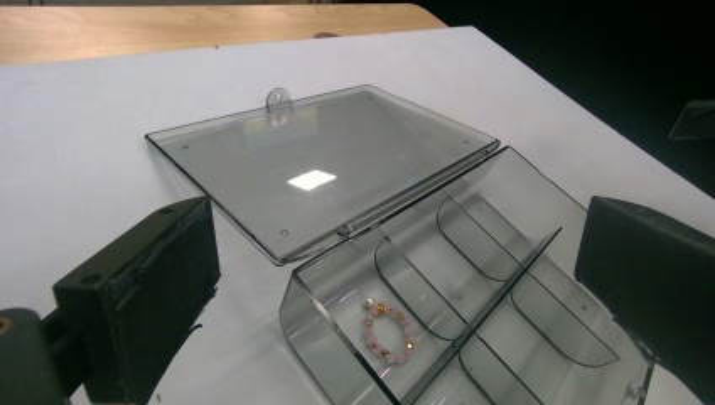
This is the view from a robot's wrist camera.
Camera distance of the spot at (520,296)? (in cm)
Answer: 21.9 centimetres
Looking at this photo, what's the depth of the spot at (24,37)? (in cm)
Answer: 25.1 centimetres
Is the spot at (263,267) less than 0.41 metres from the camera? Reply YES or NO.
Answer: YES
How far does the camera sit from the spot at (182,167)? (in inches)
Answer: 7.8 inches
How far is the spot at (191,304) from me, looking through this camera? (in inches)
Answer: 2.9 inches
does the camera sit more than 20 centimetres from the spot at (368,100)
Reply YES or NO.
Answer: YES
